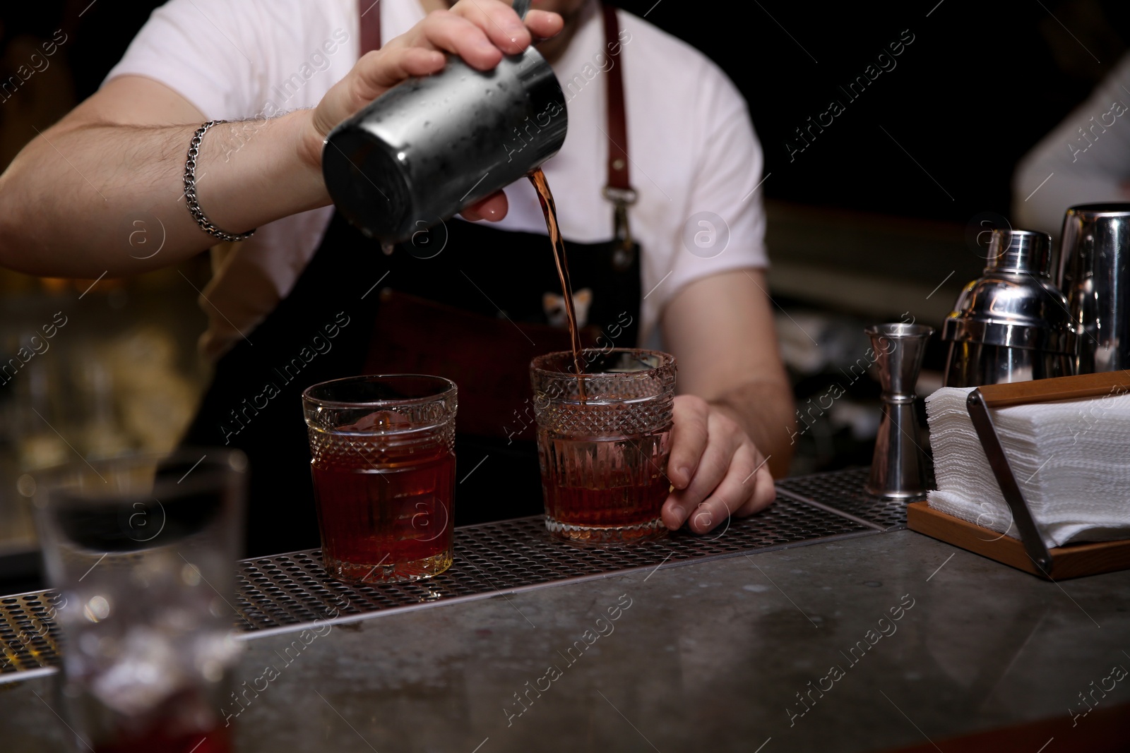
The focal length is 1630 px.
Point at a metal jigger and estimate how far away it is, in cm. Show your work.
Position in the image: (898, 412)
Edges: (896, 498), (898, 324)
Size in the image = √((898 - 896)² + (498 - 324)²) = 174 px
True size ≈ 10.1 cm
Distance from the camera = focal length · true size / size in the image = 1630 · 10.1 / 174 = 94.6 cm
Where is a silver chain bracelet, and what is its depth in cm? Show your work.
Position in the image: (193, 188)
Edges: (192, 135), (216, 237)
Size in the image = √((216 - 192)² + (237 - 135)²) = 105 px
True size ≈ 6.1 cm
Distance from the camera = focal length · true size / size in the image = 1630 · 6.1 / 105 = 94.7 cm
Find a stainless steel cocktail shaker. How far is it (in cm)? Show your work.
Position in the image: (444, 145)
Edges: (331, 197), (559, 88)
Size in the image = √((559 - 331)² + (197 - 88)²) = 253 px
True size ≈ 11.8 cm
Distance from the camera = focal length · true size / size in the image = 1630 · 11.8 / 253 = 76.0 cm
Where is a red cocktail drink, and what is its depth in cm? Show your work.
Position in the image: (384, 476)
Edges: (378, 376), (389, 579)
Size in the image = √((389 - 378)² + (579 - 376)²) = 203 px
True size ≈ 10.3 cm
Distance from the camera = focal length · true size / size in the image = 1630 · 10.3 / 203 = 82.7 cm
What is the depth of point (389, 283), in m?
1.12
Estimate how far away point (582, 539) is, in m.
0.88
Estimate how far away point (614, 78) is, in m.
1.22
